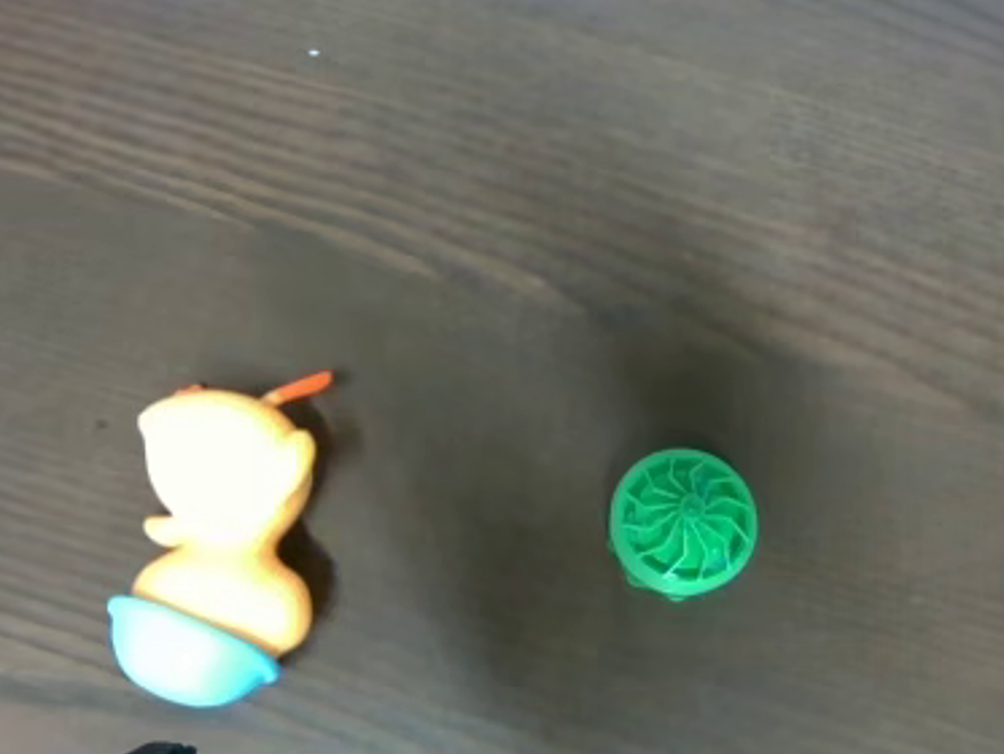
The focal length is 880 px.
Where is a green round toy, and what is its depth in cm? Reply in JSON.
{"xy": [685, 518], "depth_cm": 30.0}
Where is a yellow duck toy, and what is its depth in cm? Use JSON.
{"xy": [211, 618], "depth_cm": 26.2}
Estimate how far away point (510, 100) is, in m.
0.383
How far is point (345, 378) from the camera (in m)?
0.334
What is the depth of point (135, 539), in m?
0.307
